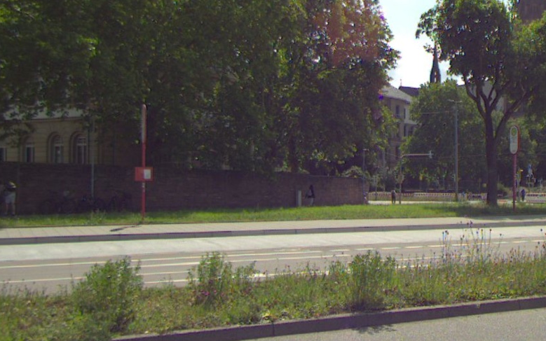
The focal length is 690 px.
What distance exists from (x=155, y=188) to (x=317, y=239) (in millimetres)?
21725

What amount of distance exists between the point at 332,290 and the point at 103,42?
28.0 metres

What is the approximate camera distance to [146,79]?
37.8 meters

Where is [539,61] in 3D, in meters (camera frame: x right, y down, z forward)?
(12.21, -4.81, 30.37)

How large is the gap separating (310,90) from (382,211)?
60.8 ft

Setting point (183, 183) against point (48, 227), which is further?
point (183, 183)

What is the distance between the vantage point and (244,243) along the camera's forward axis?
17043mm

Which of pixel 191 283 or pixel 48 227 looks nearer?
pixel 191 283

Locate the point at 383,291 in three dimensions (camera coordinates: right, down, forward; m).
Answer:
(1.21, 1.27, 7.40)

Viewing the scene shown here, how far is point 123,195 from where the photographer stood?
3669 cm

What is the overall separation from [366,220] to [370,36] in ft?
87.7

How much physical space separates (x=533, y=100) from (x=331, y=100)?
1372 cm

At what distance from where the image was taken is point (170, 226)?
65.2ft

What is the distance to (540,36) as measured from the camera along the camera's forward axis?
31.1m

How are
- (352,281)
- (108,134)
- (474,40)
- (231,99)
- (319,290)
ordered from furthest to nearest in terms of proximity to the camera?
(108,134), (231,99), (474,40), (319,290), (352,281)

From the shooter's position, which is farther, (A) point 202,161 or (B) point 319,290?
(A) point 202,161

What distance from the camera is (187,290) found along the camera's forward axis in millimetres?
7499

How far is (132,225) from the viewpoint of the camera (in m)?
20.0

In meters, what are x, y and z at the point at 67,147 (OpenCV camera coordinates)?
(-14.62, -1.61, 52.89)

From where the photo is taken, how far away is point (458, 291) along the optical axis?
769 cm

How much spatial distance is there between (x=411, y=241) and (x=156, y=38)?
2028 cm

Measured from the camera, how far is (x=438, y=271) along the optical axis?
864cm

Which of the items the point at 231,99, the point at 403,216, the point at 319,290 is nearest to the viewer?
the point at 319,290
